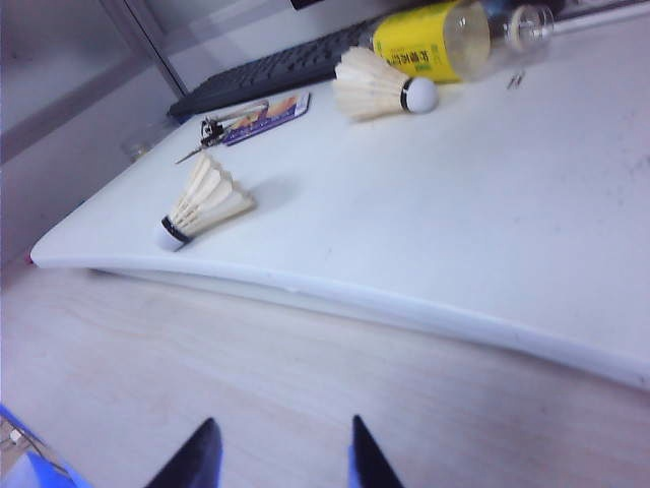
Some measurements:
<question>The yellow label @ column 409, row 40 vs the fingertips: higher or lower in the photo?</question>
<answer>Higher</answer>
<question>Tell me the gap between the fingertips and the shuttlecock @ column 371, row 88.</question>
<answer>341mm</answer>
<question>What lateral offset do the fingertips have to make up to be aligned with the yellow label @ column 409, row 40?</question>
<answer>Right 69mm</answer>
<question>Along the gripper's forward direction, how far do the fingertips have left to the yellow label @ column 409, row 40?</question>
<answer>368mm</answer>
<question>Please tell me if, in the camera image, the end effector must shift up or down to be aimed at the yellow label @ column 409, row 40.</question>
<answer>Up</answer>
